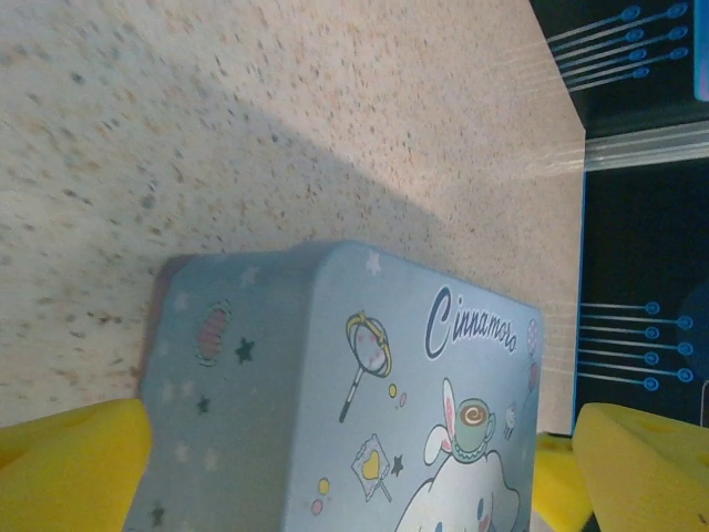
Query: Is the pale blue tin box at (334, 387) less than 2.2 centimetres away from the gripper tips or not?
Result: Yes
